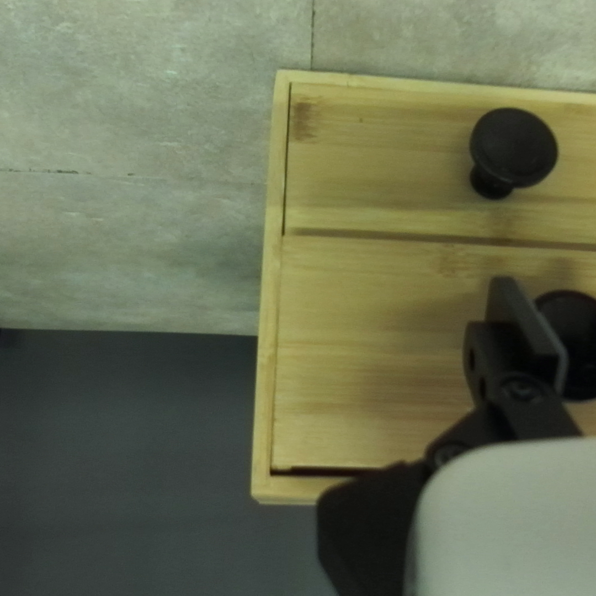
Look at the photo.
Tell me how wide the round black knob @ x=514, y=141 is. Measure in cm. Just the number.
3.0
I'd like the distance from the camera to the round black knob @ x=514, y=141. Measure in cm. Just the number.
20.4
